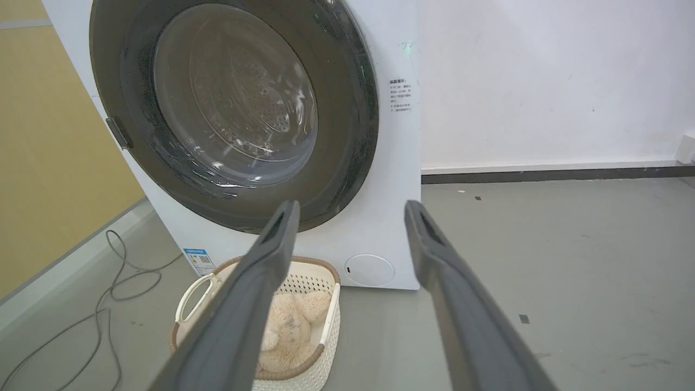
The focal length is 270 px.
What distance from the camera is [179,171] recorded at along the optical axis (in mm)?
525

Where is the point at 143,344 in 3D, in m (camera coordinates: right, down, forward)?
(-0.505, 0.375, 0.641)

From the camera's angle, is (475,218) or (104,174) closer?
(475,218)

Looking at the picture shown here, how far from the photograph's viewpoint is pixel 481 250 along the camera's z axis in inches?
28.81

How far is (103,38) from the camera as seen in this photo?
396 mm

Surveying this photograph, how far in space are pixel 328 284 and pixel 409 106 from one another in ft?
1.327

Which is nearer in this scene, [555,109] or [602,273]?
[602,273]

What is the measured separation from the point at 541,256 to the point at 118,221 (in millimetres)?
1496

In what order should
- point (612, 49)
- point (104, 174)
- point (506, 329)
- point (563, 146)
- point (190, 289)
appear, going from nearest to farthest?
1. point (506, 329)
2. point (190, 289)
3. point (612, 49)
4. point (563, 146)
5. point (104, 174)

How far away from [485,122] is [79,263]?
1520 mm

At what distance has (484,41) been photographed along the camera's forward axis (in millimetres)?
753

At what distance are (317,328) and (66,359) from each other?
667 mm

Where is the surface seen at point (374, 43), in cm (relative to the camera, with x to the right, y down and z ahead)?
(3.9, -20.5, 35.9)

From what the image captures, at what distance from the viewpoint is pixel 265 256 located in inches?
3.29

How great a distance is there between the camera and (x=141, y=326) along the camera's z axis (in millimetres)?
689

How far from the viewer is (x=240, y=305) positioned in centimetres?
6.9

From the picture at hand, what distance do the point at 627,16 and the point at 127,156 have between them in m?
1.299

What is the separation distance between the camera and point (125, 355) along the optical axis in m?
0.623

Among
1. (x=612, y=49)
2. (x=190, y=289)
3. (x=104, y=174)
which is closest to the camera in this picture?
(x=190, y=289)

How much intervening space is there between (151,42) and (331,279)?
0.538 m

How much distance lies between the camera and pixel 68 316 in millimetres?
749

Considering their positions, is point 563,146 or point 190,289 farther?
point 563,146

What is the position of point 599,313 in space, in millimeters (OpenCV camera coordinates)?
(537, 252, 537)
